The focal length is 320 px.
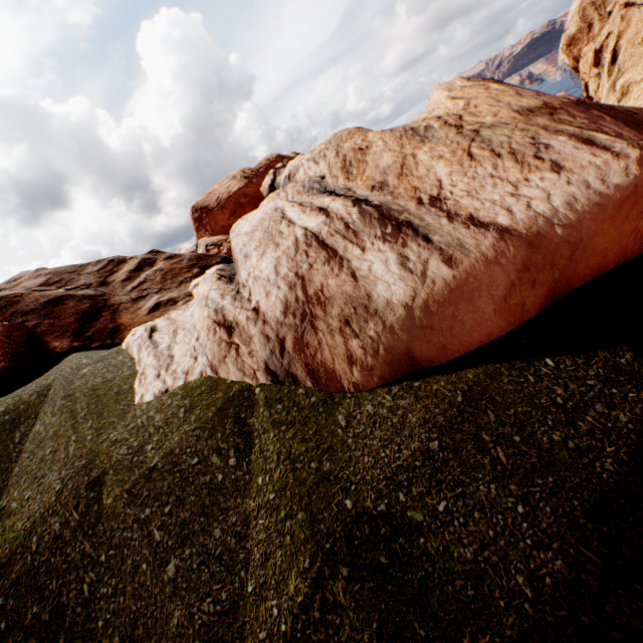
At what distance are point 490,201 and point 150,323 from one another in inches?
213

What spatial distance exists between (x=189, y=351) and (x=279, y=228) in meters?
2.11

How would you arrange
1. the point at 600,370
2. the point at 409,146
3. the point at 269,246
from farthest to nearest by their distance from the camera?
the point at 409,146
the point at 269,246
the point at 600,370

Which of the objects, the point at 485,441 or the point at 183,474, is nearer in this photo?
the point at 485,441

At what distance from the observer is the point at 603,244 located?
3.43m

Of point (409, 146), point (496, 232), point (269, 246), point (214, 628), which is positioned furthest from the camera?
point (409, 146)

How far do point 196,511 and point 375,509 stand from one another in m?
1.70

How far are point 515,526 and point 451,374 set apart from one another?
4.29ft

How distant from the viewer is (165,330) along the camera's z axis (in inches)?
199

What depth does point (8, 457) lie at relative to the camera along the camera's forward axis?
13.7 feet

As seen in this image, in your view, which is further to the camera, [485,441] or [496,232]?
[496,232]

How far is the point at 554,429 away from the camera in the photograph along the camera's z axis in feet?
9.12

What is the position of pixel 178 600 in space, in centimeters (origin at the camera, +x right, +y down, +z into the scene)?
(-120, 233, 268)

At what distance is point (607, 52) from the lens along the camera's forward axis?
26.9 m

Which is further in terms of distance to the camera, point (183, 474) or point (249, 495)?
point (183, 474)

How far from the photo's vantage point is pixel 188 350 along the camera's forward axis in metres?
4.42

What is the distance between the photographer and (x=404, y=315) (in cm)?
341

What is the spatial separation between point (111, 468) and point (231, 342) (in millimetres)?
1821

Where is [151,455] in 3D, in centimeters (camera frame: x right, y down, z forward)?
(-182, 143, 344)

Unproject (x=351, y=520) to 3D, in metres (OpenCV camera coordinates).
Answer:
(0.24, 1.62, 2.61)

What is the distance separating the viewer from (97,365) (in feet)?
16.1

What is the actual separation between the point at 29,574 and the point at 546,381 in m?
5.38

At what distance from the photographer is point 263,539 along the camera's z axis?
2.79 meters
